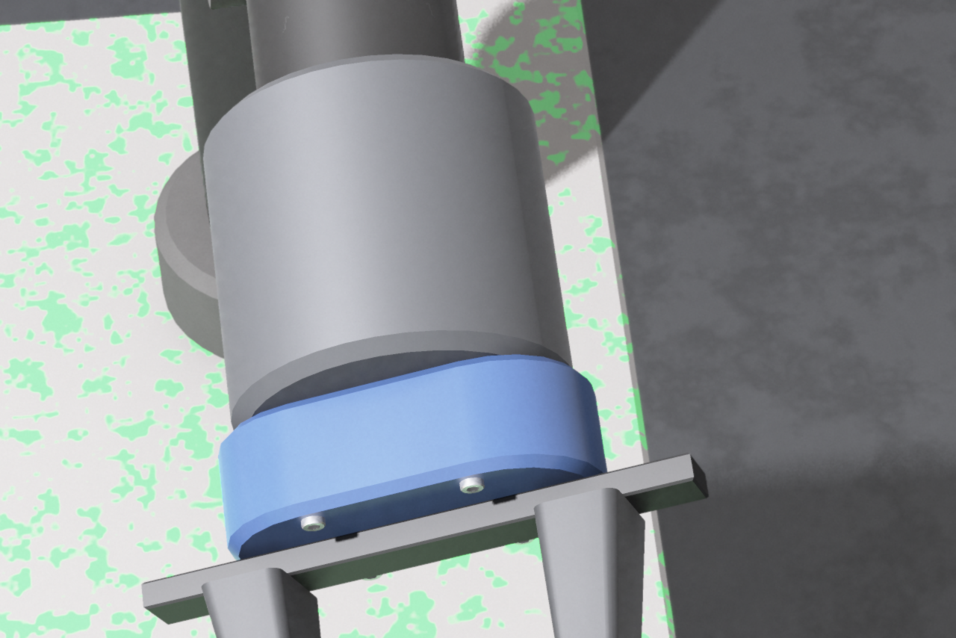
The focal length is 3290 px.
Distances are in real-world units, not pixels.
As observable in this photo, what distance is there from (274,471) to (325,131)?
0.232 feet

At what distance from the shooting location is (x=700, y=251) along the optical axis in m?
2.147

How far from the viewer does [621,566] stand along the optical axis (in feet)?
2.139

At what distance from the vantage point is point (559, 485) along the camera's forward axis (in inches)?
26.14

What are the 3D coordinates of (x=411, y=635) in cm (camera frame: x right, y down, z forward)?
(-1.9, 9.0, 93.4)

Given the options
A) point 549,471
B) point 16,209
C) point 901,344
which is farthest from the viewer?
point 901,344

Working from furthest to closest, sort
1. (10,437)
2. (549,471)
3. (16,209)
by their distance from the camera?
(16,209)
(10,437)
(549,471)

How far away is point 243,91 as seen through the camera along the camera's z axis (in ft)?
3.065

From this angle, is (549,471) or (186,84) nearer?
(549,471)

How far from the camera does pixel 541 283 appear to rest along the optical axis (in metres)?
0.680

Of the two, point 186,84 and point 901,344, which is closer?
point 186,84

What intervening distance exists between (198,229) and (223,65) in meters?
0.080

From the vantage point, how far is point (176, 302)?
3.284 ft

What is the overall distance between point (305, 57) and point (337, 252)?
5.6 centimetres

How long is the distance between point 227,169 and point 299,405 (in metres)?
0.055

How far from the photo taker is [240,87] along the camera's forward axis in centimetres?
93.3

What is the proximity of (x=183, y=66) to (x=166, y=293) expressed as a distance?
4.51 inches

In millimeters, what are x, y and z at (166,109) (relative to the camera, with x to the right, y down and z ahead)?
(-102, -69, 1080)

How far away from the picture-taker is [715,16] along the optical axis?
7.536 ft

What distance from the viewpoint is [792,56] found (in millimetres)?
2267

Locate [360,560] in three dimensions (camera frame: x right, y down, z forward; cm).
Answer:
(-2.4, 4.9, 67.3)

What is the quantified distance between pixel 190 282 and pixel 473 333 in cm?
33.6
